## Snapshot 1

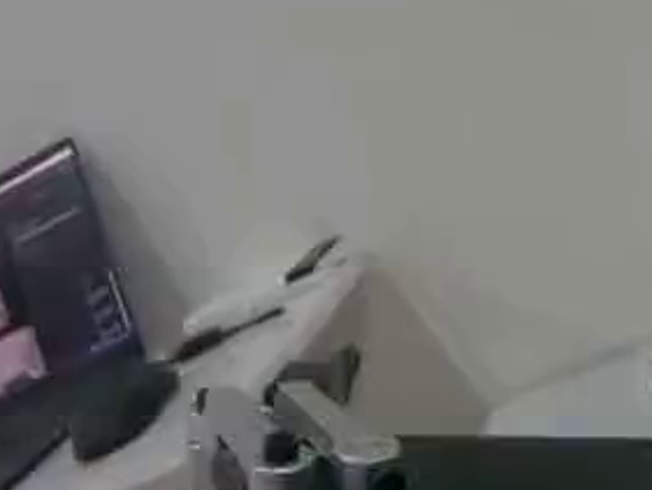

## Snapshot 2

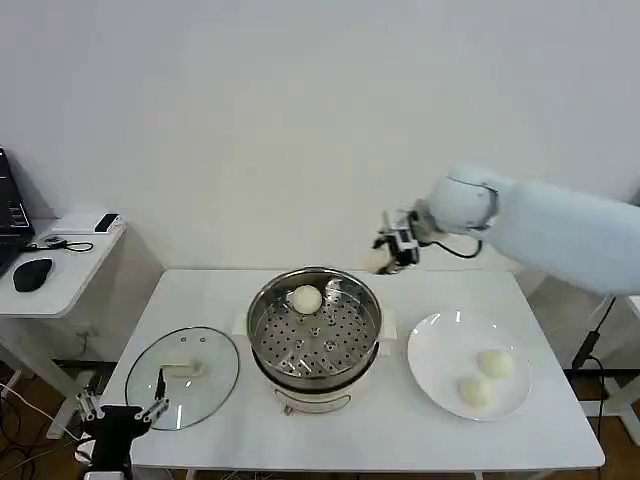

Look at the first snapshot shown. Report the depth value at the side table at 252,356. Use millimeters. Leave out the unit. 674
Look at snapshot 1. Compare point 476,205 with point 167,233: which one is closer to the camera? point 476,205
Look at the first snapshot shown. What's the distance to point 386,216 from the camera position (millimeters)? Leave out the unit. 797
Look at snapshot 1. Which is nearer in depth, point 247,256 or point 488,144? point 488,144
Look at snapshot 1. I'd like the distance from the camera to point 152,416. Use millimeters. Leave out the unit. 652
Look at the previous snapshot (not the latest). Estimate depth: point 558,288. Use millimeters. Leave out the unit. 754
